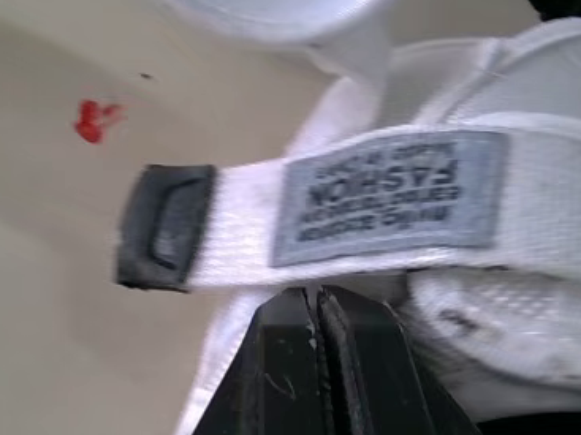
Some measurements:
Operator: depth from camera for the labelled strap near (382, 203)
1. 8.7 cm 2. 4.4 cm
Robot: 1. 8.7 cm
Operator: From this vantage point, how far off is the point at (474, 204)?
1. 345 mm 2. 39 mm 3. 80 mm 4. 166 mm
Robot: 3. 80 mm
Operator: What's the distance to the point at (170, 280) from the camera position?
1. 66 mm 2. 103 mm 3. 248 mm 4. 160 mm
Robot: 2. 103 mm
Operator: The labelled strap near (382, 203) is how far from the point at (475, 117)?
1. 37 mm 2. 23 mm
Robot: 2. 23 mm
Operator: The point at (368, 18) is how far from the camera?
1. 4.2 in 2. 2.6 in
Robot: 1. 4.2 in
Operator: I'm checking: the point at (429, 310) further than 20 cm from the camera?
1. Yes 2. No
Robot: 2. No
